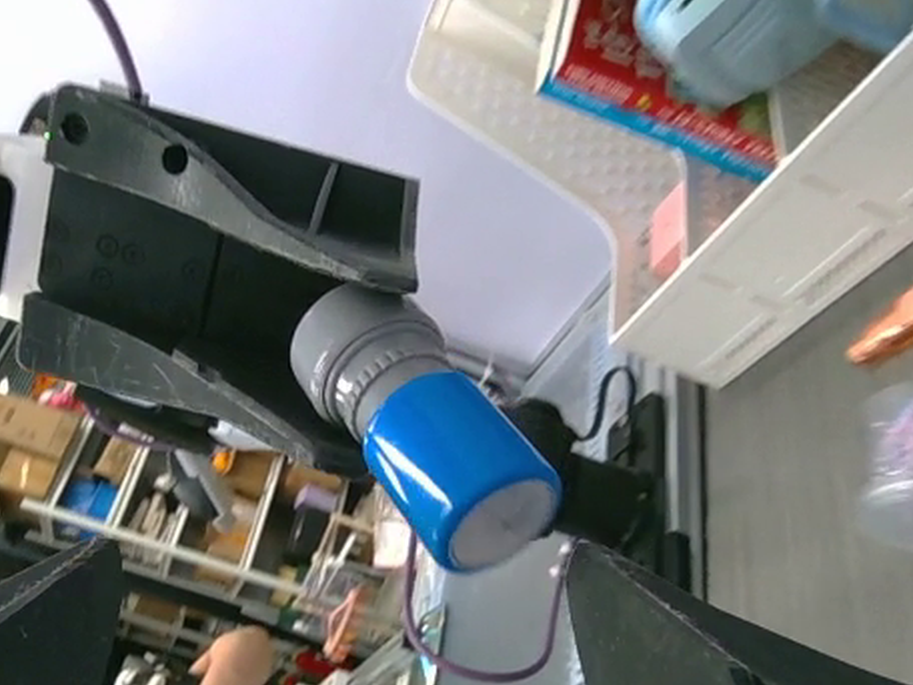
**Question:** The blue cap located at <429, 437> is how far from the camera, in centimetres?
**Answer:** 14 centimetres

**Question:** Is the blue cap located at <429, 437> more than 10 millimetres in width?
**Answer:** yes

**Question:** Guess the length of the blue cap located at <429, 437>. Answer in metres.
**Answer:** 0.04 metres

